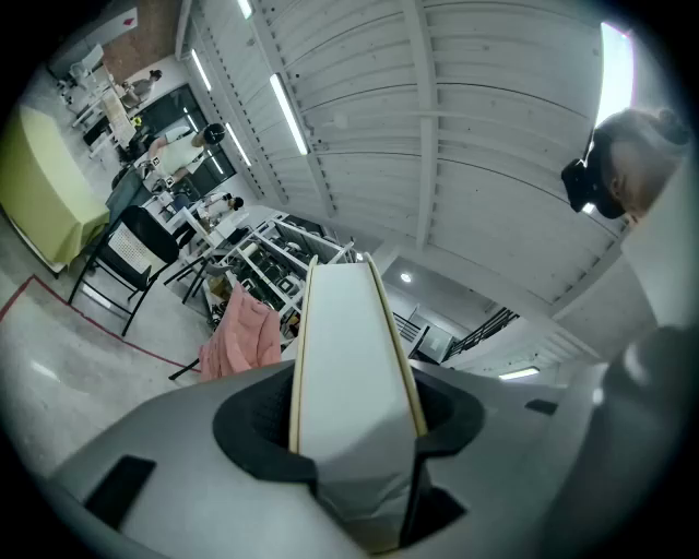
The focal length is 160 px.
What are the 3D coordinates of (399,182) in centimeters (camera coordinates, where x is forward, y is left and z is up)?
(190.6, -64.4, 124.9)

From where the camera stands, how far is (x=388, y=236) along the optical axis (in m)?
2.58

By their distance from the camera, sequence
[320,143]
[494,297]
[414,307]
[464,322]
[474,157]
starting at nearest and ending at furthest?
[474,157] < [494,297] < [320,143] < [464,322] < [414,307]

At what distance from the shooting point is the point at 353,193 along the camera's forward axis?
2.60 meters

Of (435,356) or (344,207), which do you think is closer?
(344,207)

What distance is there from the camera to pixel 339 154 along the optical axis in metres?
2.12

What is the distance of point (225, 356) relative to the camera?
2.402 feet

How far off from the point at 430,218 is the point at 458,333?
6.76 metres

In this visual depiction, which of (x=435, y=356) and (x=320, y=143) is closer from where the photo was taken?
(x=320, y=143)

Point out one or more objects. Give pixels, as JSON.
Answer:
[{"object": "book", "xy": [353, 359]}]

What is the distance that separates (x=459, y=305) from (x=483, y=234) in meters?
6.20

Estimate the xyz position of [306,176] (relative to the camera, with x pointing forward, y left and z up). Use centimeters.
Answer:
(303.0, 88.9, 213.5)

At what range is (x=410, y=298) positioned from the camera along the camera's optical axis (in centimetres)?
789.2

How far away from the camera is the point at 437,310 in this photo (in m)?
7.00

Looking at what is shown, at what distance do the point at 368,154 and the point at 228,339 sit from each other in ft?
7.96

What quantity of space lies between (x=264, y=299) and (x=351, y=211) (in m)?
2.19

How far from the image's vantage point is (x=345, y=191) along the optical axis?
2.68 meters

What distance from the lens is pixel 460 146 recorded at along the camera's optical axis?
1113 millimetres
